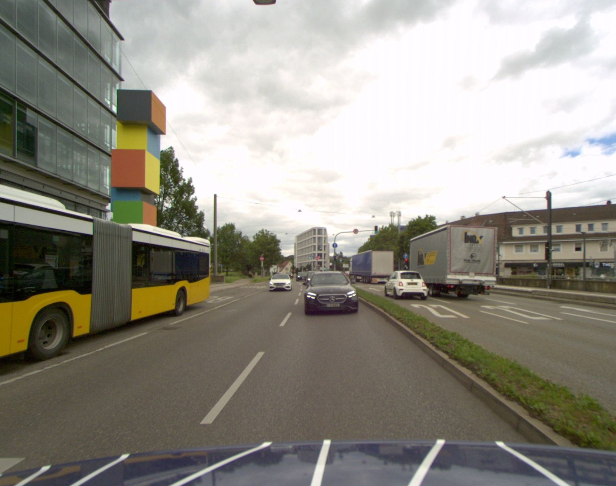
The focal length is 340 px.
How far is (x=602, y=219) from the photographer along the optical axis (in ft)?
157

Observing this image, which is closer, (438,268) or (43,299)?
(43,299)

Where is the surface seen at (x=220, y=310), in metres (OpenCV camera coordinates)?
(-3.83, 3.04, 14.99)

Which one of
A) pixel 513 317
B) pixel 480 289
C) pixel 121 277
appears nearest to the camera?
pixel 121 277

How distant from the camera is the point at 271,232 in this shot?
62.9 m

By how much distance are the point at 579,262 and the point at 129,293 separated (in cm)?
6055

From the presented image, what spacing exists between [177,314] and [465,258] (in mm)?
12601

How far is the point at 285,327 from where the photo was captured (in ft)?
32.5

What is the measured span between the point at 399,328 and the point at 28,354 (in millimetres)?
7449

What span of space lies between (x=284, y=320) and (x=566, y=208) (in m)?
62.0

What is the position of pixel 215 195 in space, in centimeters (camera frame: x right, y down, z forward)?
(-1103, -561, 4261)

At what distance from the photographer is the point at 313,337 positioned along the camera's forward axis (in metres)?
8.23

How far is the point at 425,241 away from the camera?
65.5ft

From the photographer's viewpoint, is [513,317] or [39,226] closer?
[39,226]

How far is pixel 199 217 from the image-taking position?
40313mm

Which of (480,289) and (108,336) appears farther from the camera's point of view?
(480,289)

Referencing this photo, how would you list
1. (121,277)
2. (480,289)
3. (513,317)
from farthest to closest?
(480,289) → (513,317) → (121,277)

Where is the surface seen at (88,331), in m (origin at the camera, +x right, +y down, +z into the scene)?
(-4.71, 1.94, 7.45)

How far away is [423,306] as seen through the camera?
14208mm

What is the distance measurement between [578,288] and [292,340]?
78.8ft

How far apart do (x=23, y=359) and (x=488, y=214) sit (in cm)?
6786

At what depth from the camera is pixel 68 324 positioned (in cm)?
683

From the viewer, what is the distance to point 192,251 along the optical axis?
1351cm
